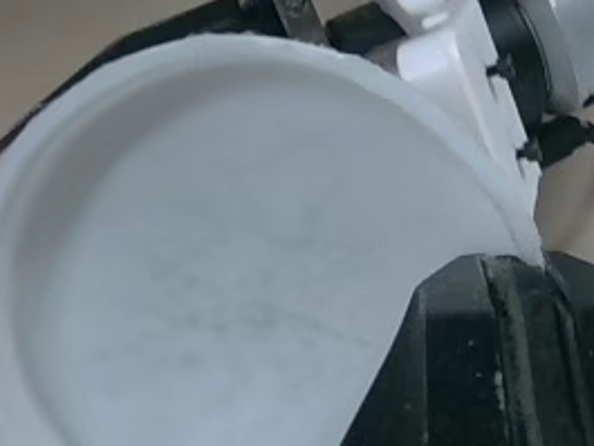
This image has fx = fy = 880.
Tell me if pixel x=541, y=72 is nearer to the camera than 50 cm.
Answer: Yes.
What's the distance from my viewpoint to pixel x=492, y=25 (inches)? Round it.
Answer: 9
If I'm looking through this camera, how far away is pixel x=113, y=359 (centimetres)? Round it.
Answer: 11
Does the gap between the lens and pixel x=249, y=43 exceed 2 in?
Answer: Yes.
